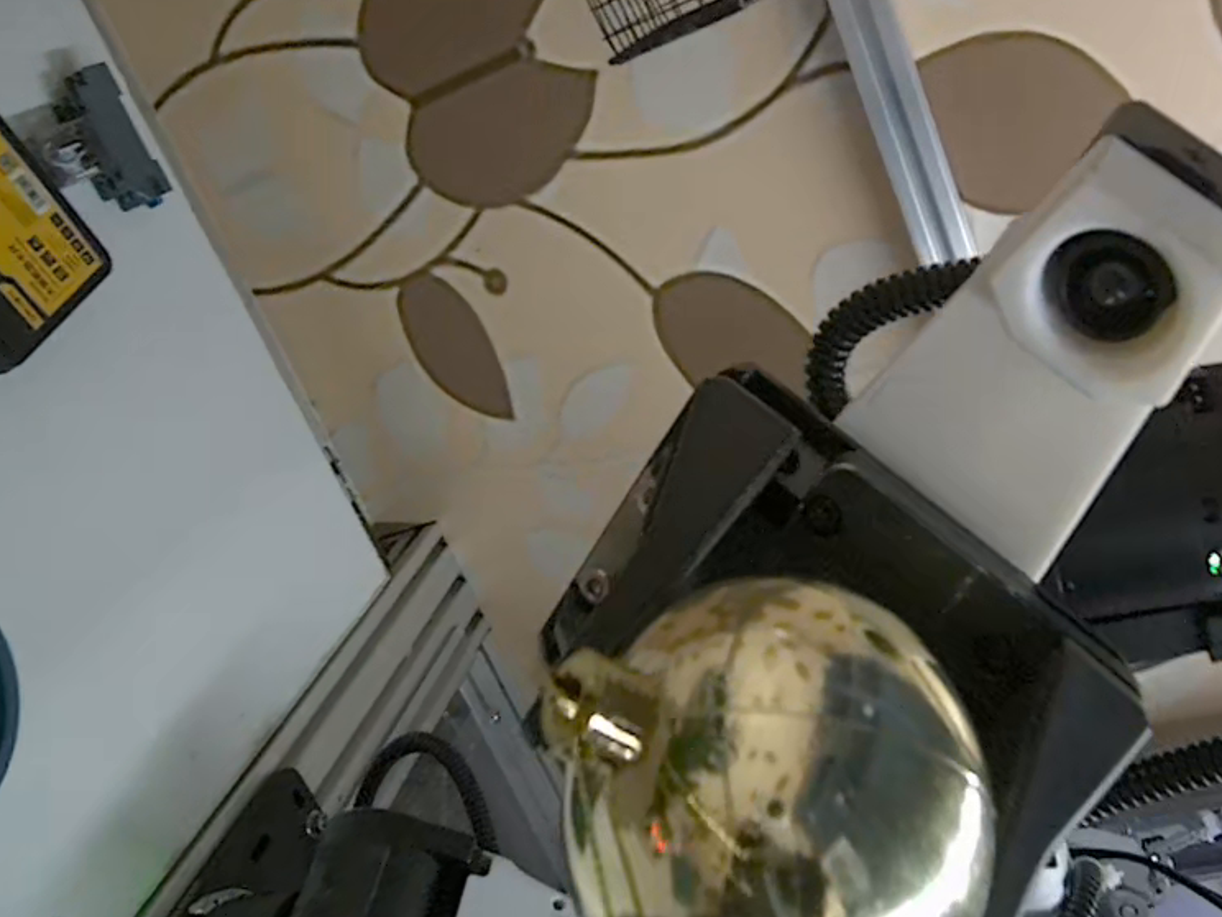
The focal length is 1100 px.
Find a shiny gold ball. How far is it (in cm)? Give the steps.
Pixel: (774, 804)
Edge pixels: (570, 863), (986, 782)
Span in the image = √((986 − 570)² + (863 − 782)²) = 424 px
True span ≈ 5.4 cm
Distance from the camera = focal length × true span / span in the image = 1100 × 5.4 / 424 = 14.0 cm
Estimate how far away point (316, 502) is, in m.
0.685
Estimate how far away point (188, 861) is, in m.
0.537
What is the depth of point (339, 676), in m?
0.661
